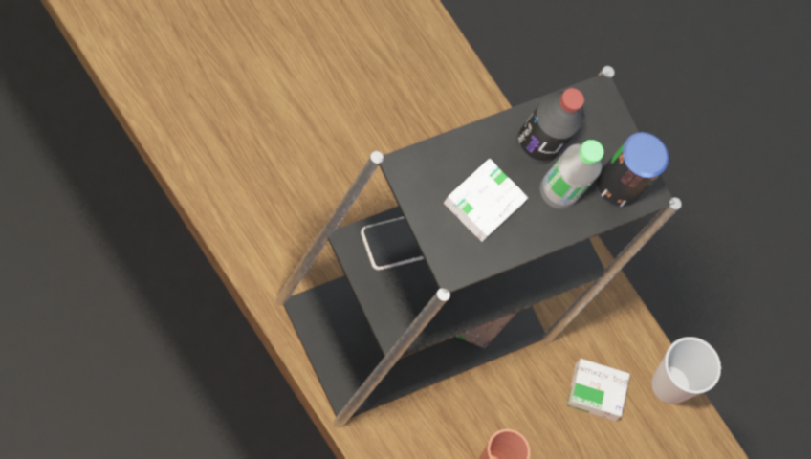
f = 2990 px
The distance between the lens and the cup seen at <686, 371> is 15.8 ft.
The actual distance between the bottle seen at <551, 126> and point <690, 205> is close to 5.3 ft.
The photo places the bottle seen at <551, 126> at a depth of 13.4 ft.
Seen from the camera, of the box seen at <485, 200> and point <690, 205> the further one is point <690, 205>.
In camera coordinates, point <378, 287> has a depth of 14.5 ft.
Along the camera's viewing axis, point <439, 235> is 13.5 ft out.
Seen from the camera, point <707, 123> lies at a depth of 18.9 ft.
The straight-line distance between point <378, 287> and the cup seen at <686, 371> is 2.2 ft.
